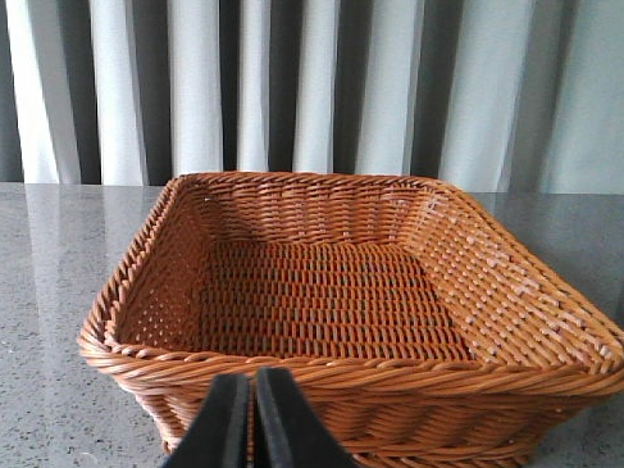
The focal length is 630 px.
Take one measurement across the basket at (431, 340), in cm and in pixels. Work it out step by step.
Real size ≈ 24.2 cm
Opposite edges: (91, 310), (622, 332)
Size in the image = √((622 − 91)² + (332 − 310)²) = 531 px
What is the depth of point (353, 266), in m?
0.505
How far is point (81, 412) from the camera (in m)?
0.332
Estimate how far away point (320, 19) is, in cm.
71.9
